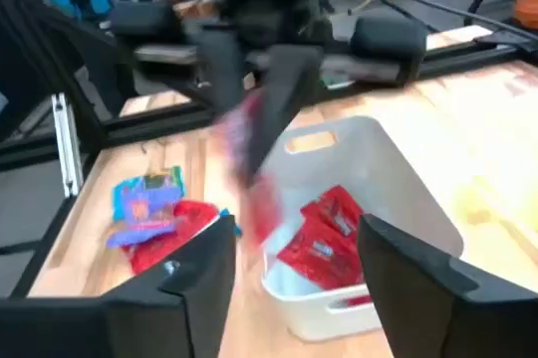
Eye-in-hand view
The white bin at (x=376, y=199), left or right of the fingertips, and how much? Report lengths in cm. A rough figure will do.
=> right: 10
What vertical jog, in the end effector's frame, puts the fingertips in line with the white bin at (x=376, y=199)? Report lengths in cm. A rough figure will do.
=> down: 9
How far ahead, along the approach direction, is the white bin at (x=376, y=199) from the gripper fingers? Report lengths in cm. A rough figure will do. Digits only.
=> 22
